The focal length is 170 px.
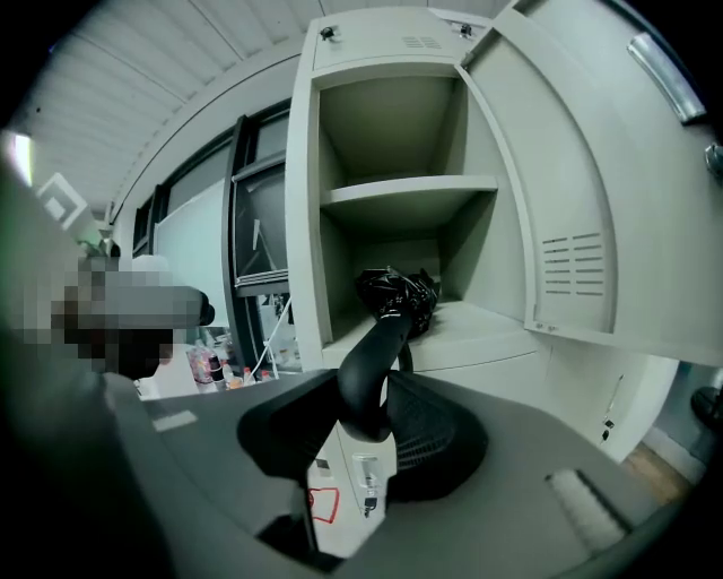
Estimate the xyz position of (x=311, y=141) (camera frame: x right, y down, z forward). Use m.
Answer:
(-0.067, -0.187, 0.176)

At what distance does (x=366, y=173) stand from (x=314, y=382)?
62.5 centimetres

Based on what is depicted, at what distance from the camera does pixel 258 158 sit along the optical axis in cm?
103.4

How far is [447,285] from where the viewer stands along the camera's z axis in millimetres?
473

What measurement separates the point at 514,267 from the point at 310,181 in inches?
11.22

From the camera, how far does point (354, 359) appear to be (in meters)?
0.10

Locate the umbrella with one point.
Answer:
(376,334)

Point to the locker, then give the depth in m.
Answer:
[408, 189], 0.207 m

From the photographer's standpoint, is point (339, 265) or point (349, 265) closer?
point (339, 265)

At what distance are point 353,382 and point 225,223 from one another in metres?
1.34

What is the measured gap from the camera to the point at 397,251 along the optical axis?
548 mm

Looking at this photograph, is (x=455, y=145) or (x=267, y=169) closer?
(x=455, y=145)

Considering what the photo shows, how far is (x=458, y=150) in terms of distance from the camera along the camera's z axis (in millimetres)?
269

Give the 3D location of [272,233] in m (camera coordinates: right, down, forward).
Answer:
(-0.593, -0.352, 1.018)

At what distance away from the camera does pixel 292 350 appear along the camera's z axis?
3.979 ft

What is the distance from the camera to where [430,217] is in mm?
359

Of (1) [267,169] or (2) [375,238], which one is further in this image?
(1) [267,169]

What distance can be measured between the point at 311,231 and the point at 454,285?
0.39m

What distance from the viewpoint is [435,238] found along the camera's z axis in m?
0.52
